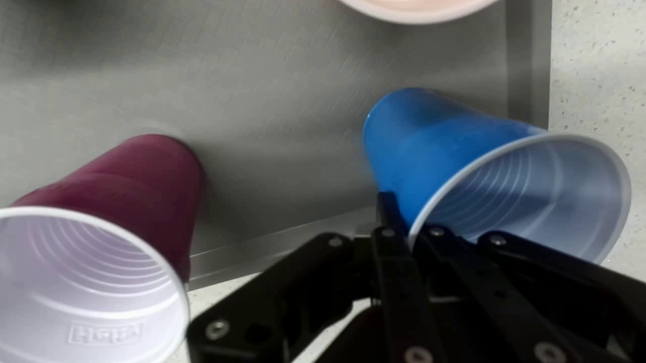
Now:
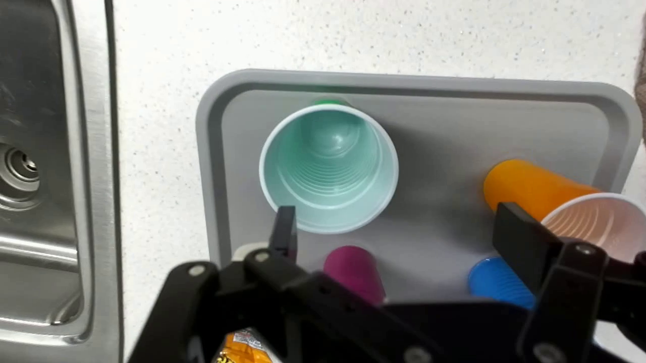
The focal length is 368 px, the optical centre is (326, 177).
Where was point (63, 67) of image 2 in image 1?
out of view
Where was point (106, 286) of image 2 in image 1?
out of view
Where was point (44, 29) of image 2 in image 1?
out of view
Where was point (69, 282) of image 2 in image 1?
out of view
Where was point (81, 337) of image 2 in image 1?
out of view
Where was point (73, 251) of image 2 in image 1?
out of view
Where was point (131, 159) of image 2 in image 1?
out of view
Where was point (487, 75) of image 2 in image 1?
out of view
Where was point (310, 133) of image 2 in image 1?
out of view
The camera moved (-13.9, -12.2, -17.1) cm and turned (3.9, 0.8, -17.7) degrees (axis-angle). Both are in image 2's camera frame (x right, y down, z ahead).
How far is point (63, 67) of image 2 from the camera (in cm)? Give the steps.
Same point in image 1: out of view, so can't triangulate
Estimated depth ≈ 33.7 cm
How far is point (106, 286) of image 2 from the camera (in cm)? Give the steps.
Same point in image 1: out of view, so can't triangulate
Estimated depth ≈ 43.5 cm
